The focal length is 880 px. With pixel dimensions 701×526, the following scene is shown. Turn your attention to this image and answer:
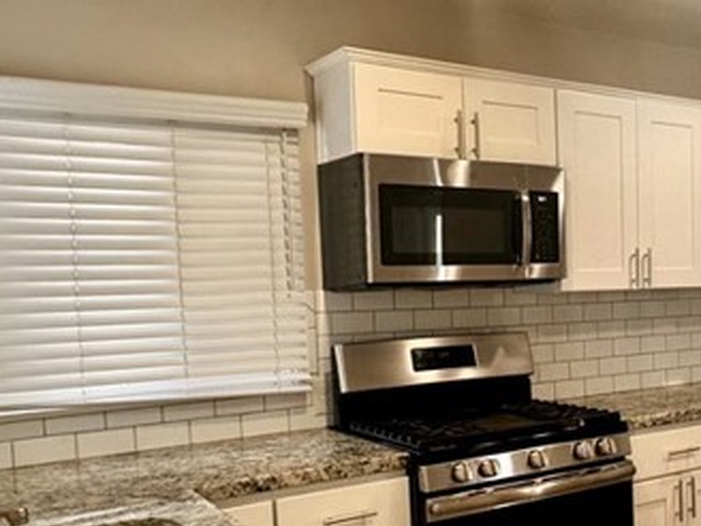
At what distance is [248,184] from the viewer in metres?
3.12

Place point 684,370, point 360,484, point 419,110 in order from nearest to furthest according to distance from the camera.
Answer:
point 360,484 → point 419,110 → point 684,370

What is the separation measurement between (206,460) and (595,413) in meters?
1.22

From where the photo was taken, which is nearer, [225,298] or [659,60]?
[225,298]

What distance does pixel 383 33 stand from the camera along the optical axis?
11.0 feet

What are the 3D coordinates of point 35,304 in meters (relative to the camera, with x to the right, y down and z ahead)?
(-0.84, 0.13, 2.87)

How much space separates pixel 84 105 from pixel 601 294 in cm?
200

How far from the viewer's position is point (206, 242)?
307 cm

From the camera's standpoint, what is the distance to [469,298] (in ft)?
11.1

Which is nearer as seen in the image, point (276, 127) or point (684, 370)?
point (276, 127)

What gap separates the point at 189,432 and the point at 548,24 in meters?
2.11

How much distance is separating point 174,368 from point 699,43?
8.71 feet

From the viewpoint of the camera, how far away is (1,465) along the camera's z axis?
111 inches

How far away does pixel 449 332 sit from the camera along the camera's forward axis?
3.33 metres

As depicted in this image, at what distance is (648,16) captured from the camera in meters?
3.48

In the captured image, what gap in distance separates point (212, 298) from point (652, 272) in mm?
1659

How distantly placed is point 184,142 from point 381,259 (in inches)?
27.8

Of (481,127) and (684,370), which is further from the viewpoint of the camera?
(684,370)

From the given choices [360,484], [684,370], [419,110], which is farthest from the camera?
[684,370]

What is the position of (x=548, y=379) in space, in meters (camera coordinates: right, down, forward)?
(0.82, 0.48, 3.52)

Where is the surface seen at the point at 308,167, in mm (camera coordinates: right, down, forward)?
(-101, -320, 3224)

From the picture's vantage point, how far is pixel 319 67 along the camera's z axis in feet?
10.4

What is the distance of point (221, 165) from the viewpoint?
3.09m
